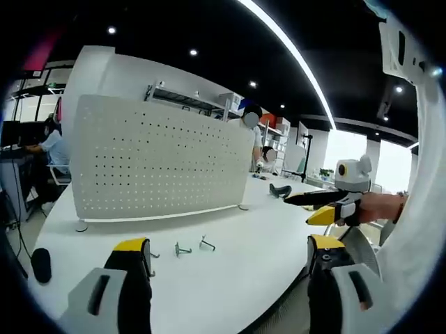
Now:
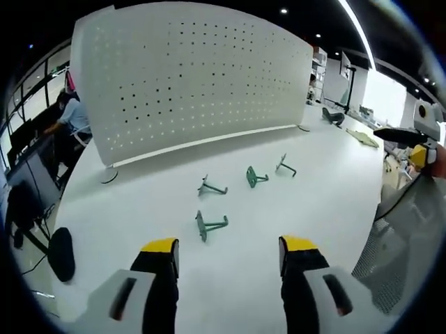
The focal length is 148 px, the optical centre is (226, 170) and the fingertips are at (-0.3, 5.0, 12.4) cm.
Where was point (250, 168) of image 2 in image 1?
[177, 243]
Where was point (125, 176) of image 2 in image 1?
[93, 231]
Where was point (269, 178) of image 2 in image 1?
[192, 251]
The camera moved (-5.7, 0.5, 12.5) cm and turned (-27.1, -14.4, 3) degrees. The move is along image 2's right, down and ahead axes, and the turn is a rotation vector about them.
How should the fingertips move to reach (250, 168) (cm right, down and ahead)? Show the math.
Same point in image 1: (177, 243)
Lens distortion: too large to triangulate
Depth by eye ≈ 26.9 cm
Right of the camera = (x - centre x) * depth / focal length = (250 - 226) * 26.9 / 148 = 4.4 cm
Down from the camera = (y - centre y) * depth / focal length = (168 - 170) * 26.9 / 148 = -0.4 cm
From the fingertips = (right, down, depth) - fingertips = (4.4, -0.4, 26.9) - (-0.3, 5.0, 12.4) = (4.7, -5.4, 14.5) cm
Between the fingers? no
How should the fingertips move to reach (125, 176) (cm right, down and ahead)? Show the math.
Same point in image 1: (93, 231)
Lens distortion: too large to triangulate
Depth by eye ≈ 26.2 cm
Right of the camera ≈ -21.5 cm
Down from the camera ≈ 1.3 cm
From the fingertips = (right, down, depth) - fingertips = (-21.5, 1.3, 26.2) - (-0.3, 5.0, 12.4) = (-21.2, -3.7, 13.8) cm
Between the fingers? no
